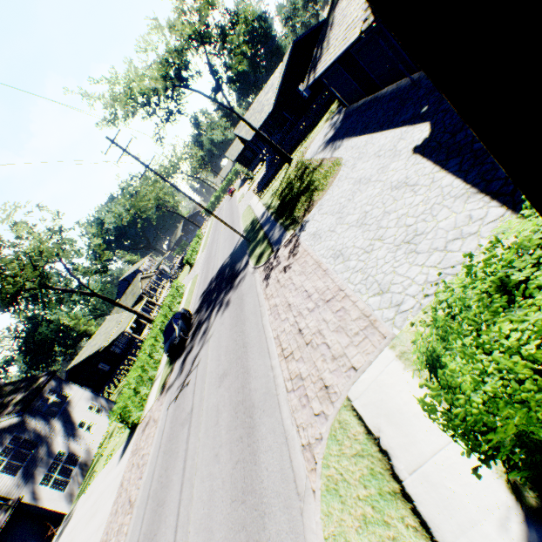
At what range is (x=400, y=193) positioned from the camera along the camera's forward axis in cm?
908

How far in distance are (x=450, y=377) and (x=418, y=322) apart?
349cm

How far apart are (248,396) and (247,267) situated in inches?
421

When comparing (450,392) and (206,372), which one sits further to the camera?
(206,372)

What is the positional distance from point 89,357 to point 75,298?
1743 inches

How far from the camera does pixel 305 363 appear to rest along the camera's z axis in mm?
7915

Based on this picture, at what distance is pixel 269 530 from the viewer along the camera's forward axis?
19.0 ft

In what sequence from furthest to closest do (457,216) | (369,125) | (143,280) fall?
1. (143,280)
2. (369,125)
3. (457,216)

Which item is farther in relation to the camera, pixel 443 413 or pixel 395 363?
pixel 395 363

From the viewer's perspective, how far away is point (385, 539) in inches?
159

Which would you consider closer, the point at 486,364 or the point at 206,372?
the point at 486,364

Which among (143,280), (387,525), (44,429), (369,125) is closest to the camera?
(387,525)

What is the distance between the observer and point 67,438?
23884 mm

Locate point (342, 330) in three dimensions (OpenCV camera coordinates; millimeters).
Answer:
(1896, 1600, 7480)

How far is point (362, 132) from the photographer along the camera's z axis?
15.8 meters

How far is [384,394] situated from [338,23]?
20607mm

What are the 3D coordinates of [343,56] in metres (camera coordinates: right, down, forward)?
(4.41, -13.02, 16.92)

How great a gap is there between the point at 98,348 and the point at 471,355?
46349mm

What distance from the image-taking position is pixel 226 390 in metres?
10.9

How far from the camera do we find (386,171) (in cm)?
1071

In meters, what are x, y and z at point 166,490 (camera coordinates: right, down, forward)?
(-3.84, 8.09, 10.27)

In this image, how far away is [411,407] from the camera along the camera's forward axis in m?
4.82

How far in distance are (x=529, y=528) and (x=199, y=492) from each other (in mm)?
8387
